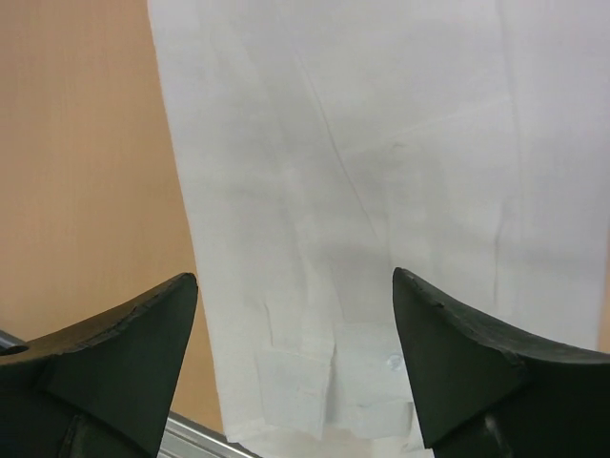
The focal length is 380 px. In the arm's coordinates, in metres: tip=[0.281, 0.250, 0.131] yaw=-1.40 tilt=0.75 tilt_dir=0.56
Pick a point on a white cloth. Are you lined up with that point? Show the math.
White cloth: at (356, 138)
Where the gripper would land if lowered straight down: (351, 234)
Error right in the picture: about 0.005 m
Error up in the picture: about 0.059 m
Picture right, in the arm's axes = (cos(yaw), sin(yaw)) = (cos(-1.40), sin(-1.40)) = (0.170, -0.985)
Picture up, in the arm's axes = (-sin(yaw), cos(yaw)) = (0.985, 0.170)
Move = error right * picture right + error up * picture up = 0.005 * (0.170, -0.985) + 0.059 * (0.985, 0.170) = (0.059, 0.005) m
Goal = tip + move = (0.281, 0.250) + (0.059, 0.005) = (0.340, 0.255) m
Distance to move = sqrt(0.059^2 + 0.005^2) = 0.059 m
Lined up (within 0.02 m)? 0.059 >= 0.02, so no
